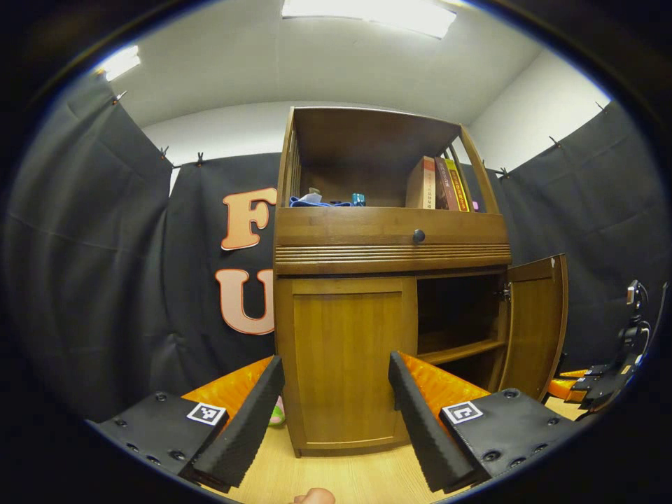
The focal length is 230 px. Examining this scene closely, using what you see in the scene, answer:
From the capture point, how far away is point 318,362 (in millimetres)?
378

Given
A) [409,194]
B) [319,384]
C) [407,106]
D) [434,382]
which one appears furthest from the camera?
[407,106]

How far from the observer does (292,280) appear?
40.4cm

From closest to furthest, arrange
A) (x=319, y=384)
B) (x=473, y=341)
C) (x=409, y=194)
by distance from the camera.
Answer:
(x=319, y=384)
(x=473, y=341)
(x=409, y=194)

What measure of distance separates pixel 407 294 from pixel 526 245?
4.135 ft

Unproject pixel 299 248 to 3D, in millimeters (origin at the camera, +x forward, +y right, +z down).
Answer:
(419, -69, -8)

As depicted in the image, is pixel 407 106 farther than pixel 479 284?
Yes

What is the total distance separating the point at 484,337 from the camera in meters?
0.504

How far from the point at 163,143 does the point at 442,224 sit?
2793 millimetres

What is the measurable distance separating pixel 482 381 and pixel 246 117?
273.5 cm

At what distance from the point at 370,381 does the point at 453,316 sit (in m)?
0.476

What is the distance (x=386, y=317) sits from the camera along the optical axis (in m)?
0.410

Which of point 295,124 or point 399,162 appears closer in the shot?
point 295,124

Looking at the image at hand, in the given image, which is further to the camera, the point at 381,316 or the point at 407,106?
the point at 407,106

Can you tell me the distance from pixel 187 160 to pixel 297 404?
1.486 metres

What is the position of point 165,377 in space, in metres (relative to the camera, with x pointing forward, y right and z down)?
(0.562, -0.688, 0.573)

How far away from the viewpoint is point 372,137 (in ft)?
2.428

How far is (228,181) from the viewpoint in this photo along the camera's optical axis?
3.375 feet

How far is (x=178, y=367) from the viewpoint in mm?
644

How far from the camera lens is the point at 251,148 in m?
1.181

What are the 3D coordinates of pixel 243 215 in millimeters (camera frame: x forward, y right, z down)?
(962, -425, -191)

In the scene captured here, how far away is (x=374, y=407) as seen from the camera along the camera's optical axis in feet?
1.198

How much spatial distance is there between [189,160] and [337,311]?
1.360 meters
